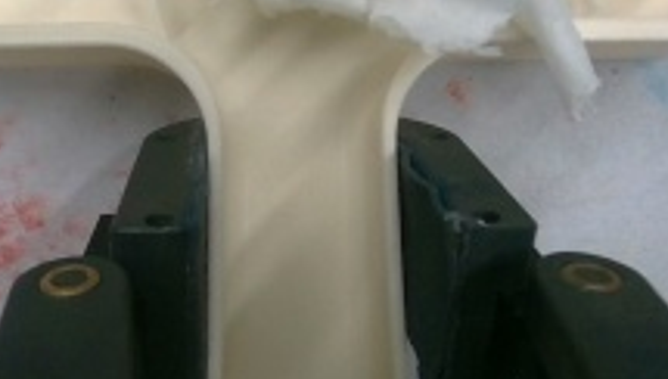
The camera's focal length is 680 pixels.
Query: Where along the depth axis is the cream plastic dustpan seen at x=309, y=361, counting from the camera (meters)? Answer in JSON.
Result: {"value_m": 0.097}
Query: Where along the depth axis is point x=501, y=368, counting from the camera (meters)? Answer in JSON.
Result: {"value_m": 0.081}
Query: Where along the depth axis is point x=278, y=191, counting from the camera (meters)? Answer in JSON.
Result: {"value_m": 0.100}
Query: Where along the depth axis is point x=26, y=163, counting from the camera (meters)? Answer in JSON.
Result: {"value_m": 0.106}
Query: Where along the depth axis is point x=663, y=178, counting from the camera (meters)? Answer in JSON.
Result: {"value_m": 0.116}
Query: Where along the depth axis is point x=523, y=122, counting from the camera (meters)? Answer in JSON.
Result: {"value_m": 0.114}
